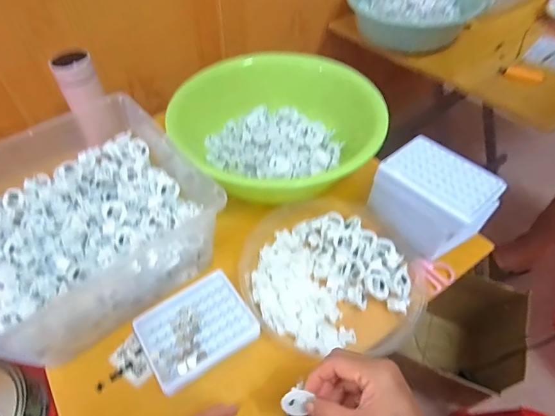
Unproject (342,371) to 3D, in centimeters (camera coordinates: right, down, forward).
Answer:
(5.5, 14.2, 31.9)

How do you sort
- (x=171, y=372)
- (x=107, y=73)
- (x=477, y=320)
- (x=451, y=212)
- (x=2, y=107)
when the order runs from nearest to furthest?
(x=171, y=372), (x=451, y=212), (x=2, y=107), (x=107, y=73), (x=477, y=320)

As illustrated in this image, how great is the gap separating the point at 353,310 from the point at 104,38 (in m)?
0.689

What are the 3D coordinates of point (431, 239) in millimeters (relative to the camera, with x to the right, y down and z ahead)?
(204, 43, 508)

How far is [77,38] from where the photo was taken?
2.197ft

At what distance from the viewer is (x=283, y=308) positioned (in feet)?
1.532

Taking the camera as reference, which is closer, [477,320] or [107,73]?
[107,73]

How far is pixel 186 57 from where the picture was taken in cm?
79.0

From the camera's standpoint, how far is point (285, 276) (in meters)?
0.496

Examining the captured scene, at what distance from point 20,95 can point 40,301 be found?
17.40 inches

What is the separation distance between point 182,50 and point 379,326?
2.216 feet

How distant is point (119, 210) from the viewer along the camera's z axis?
1.596 feet

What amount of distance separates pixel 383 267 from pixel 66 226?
0.437 metres

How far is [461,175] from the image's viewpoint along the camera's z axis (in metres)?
0.495

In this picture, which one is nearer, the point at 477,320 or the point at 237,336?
the point at 237,336

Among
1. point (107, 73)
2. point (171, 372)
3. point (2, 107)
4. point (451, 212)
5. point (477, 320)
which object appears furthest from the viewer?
point (477, 320)

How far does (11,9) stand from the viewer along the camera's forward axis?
22.38 inches

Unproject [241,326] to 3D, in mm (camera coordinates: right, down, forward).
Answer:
(-45, 146, 440)

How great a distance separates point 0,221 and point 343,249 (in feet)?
1.592

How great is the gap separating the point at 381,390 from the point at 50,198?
1.607ft

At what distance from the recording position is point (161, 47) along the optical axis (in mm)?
760

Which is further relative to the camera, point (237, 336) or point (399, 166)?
point (399, 166)

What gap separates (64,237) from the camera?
46.6 cm
